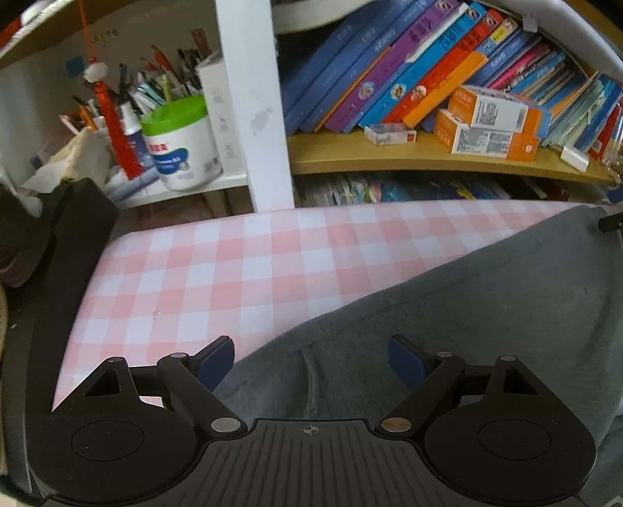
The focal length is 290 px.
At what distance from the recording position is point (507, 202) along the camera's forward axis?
0.290 metres

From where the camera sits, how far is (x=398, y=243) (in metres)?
0.252

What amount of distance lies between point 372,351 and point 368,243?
109 millimetres

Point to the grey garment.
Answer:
(467, 312)

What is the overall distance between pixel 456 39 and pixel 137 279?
425 mm

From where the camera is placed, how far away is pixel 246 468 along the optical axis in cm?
4.6

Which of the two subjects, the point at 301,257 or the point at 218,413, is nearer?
the point at 218,413

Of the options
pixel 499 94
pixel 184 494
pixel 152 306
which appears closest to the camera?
pixel 184 494

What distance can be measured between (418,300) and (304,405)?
0.341ft

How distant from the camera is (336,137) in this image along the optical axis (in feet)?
1.015

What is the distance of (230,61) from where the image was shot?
0.566ft

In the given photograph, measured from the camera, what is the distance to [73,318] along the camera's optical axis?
20.8 cm

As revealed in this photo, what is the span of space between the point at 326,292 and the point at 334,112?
0.685 feet

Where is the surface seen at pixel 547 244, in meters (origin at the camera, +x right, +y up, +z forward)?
(0.243, 0.026, 0.227)

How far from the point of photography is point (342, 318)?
0.183 m

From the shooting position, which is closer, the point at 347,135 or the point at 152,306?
the point at 152,306

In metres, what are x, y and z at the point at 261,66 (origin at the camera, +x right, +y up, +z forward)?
(-0.038, 0.154, 0.180)

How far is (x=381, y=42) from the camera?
236 mm
